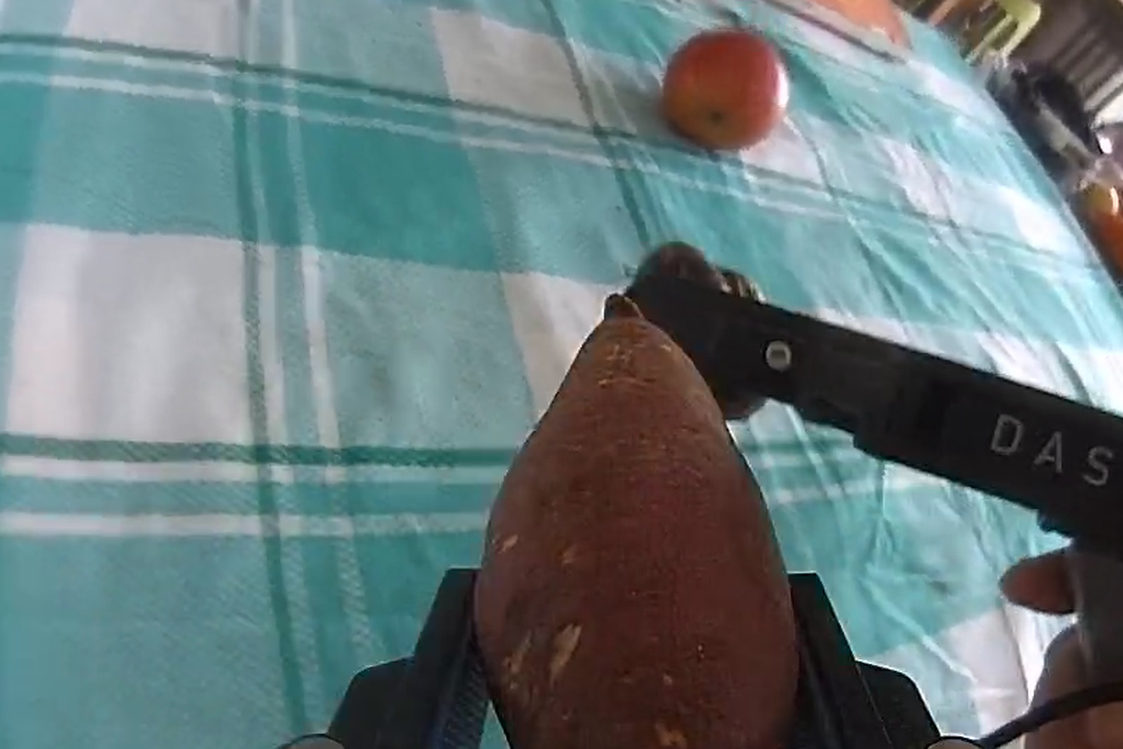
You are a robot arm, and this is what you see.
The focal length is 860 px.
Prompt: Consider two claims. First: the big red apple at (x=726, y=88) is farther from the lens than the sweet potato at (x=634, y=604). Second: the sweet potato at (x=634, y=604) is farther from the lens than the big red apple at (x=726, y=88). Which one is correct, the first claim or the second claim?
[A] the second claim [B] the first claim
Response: [B] the first claim

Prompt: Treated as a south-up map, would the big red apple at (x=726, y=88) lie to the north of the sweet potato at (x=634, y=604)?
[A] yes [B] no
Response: [B] no

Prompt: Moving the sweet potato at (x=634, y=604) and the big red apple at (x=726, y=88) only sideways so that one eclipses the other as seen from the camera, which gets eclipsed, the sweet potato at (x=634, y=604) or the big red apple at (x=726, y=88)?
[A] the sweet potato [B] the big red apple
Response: [B] the big red apple

